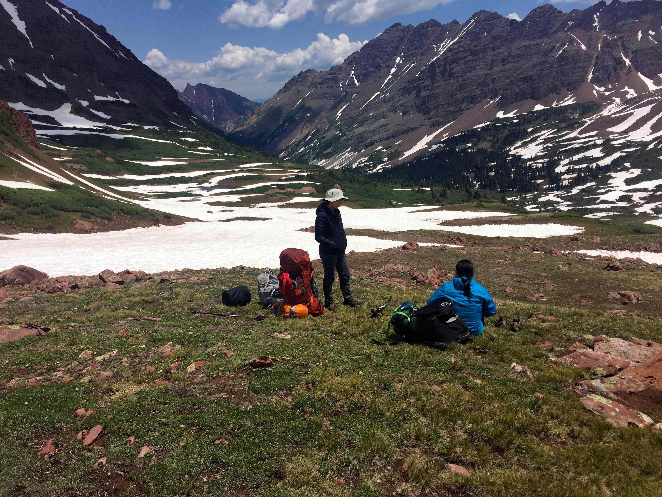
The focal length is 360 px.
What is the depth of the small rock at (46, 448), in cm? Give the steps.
Endpoints: (53, 439), (39, 456)
True size: about 36.1 cm
Apparent size = sqrt((53 - 39)^2 + (456 - 439)^2) = 22 px
Depth = focal length * true size / apparent size = 360 * 36.1 / 22 = 590.7 cm
